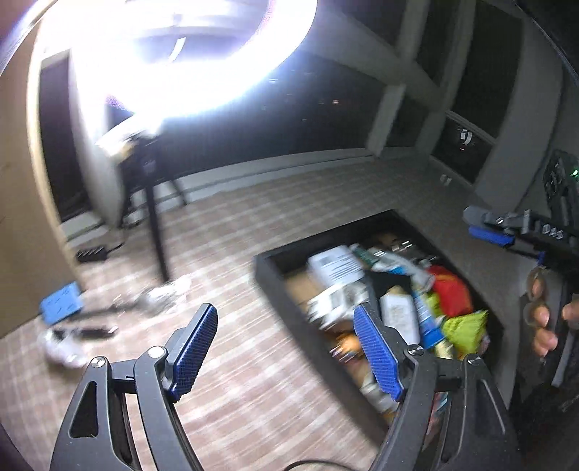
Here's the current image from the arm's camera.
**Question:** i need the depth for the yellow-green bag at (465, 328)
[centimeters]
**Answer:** 19.1 centimeters, roughly.

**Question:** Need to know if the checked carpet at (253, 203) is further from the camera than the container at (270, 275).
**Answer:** Yes.

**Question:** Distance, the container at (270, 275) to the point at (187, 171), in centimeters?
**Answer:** They're about 28.8 centimeters apart.

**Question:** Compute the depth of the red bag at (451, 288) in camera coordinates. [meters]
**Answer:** The camera is 0.266 meters from the red bag at (451, 288).

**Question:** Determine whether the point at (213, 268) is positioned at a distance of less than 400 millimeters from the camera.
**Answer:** Yes.

